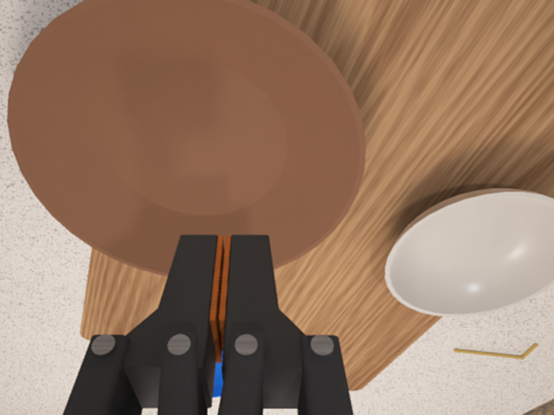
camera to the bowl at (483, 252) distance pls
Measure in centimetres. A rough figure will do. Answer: 30
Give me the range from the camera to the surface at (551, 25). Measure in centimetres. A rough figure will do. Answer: 20
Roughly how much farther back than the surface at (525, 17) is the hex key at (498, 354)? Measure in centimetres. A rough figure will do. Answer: 19
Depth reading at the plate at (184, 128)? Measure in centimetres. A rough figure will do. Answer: 23
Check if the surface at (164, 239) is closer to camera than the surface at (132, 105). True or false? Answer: false
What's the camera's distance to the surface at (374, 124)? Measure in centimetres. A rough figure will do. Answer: 23
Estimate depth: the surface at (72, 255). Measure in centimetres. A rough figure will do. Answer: 30
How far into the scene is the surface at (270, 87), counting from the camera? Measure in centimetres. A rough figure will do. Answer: 21
